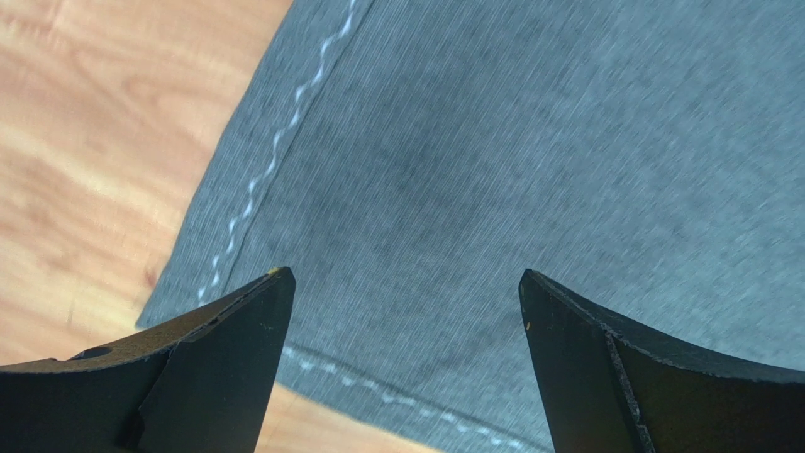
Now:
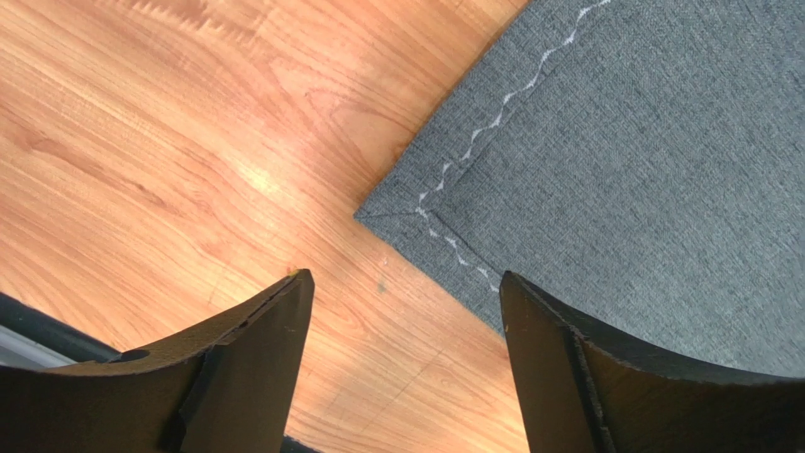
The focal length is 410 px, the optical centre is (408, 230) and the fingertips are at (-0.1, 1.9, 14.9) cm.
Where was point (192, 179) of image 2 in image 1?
[22, 191]
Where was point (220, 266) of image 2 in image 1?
[72, 280]
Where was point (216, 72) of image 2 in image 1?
[20, 73]
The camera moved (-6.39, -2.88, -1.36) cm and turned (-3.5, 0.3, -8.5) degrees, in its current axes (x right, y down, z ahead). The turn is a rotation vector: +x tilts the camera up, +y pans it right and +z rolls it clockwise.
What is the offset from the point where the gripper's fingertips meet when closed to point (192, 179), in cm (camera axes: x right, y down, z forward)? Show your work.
Match in image 1: (22, 191)
Lens distortion: small
Without the rotation = (22, 191) rotated by (3.5, -0.3, 8.5) degrees = (25, 107)
Shift in x = 25 - 192 = -167 px
Pixels from centre = 25 - 408 = -383 px
Depth = (focal length * move right - pixels from centre * move ahead) / shift = (410 * (-6.39) - (-383) * (-1.36)) / (-167) = (-2619.9 - 520.88) / (-167) = -3140.78 / (-167) = 18.8 cm
Right of the camera = (x - centre x) * depth / focal length = (192 - 408) * 18.8 / 410 = -9.9 cm
Down from the camera = (y - centre y) * depth / focal length = (179 - 230) * 18.8 / 410 = -2.3 cm
From the fingertips = (right, down, depth) - fingertips = (-9.9, -2.3, 18.8) - (-0.1, 1.9, 14.9) = (-9.8, -4.2, 3.9) cm
Would the fingertips close on that exact spot? no
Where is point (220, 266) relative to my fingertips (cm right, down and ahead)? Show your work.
Match in image 1: (72, 280)
Lens distortion: small
Without the rotation = (72, 280) rotated by (3.5, -0.3, 8.5) degrees = (67, 205)
Shift in x = 67 - 220 = -153 px
Pixels from centre = 67 - 408 = -341 px
Depth = (focal length * move right - pixels from centre * move ahead) / shift = (410 * (-6.39) - (-341) * (-1.36)) / (-153) = (-2619.9 - 463.76) / (-153) = -3083.66 / (-153) = 20.2 cm
Right of the camera = (x - centre x) * depth / focal length = (220 - 408) * 20.2 / 410 = -9.3 cm
Down from the camera = (y - centre y) * depth / focal length = (266 - 230) * 20.2 / 410 = 1.8 cm
From the fingertips = (right, down, depth) - fingertips = (-9.3, 1.8, 20.2) - (-0.1, 1.9, 14.9) = (-9.2, -0.1, 5.3) cm
Would the fingertips close on that exact spot? no
